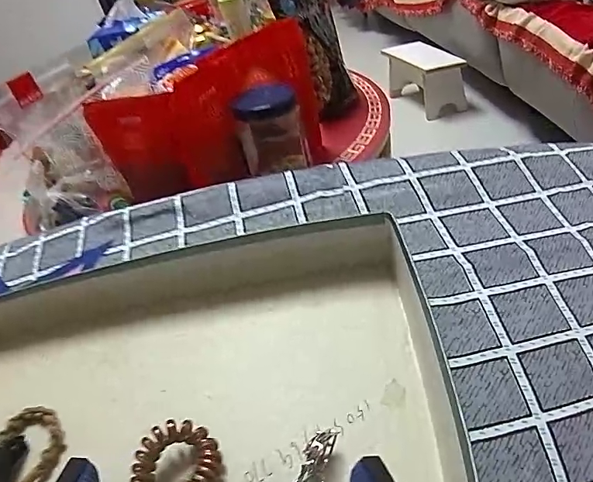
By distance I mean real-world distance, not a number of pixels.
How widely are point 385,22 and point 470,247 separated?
8.662 ft

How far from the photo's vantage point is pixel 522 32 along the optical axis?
1.11m

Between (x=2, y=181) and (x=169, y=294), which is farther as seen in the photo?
(x=2, y=181)

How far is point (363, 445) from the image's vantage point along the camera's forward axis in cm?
18.9

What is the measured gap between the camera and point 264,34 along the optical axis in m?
0.67

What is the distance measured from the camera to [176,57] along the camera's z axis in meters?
0.87

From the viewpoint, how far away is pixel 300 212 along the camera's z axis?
33.1 cm

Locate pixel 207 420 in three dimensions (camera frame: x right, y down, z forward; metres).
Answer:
(-0.041, 0.084, 0.211)

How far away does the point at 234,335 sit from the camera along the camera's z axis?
0.25 m

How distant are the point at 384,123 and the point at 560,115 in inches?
24.73

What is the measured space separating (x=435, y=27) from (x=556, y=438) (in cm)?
180.0

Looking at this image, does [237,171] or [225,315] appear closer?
[225,315]

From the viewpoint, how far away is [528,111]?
149.0 cm

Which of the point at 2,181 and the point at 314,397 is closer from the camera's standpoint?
the point at 314,397

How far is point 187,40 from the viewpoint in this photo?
2.964 ft

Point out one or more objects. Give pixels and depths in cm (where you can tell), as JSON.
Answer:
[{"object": "tan braided band", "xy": [37, 426]}, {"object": "cream tray", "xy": [421, 328], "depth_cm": 21.1}, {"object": "small silver-pink brooch", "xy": [312, 476], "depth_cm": 17.8}, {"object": "copper spiral hair tie", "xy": [170, 479]}]

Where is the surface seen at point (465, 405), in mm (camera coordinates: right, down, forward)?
(79, 70, 198)

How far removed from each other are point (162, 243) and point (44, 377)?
5.08 inches
